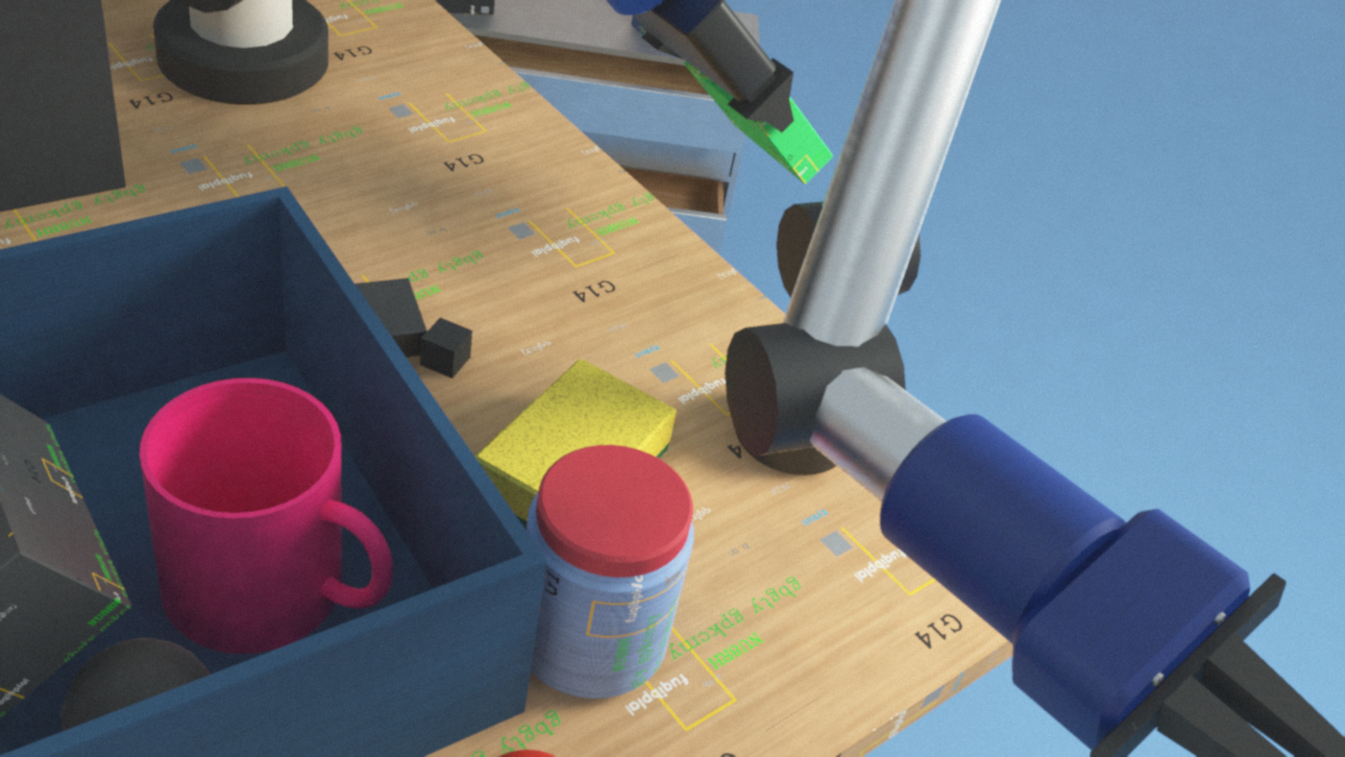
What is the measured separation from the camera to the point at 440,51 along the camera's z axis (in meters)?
1.151

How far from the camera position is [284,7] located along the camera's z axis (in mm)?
1051

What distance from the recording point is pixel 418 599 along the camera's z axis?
604mm

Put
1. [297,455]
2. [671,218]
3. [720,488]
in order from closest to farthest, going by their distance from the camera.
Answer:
[297,455] < [720,488] < [671,218]

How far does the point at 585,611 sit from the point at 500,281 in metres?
0.341

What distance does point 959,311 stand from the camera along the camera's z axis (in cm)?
250.7

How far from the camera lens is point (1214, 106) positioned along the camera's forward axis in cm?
320.8

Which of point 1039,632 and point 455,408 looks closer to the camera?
point 1039,632

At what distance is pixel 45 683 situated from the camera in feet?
2.225

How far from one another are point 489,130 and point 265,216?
1.038 feet

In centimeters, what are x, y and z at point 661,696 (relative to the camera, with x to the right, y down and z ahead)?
(-0.6, 16.5, 73.1)

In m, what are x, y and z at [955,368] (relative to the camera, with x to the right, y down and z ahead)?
(0.479, -0.017, 2.392)

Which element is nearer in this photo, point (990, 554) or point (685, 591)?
point (990, 554)

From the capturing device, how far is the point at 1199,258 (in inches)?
108.17

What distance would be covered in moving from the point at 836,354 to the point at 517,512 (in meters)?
0.263

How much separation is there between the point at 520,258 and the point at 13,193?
32.0 centimetres

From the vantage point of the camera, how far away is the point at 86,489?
30.19 inches
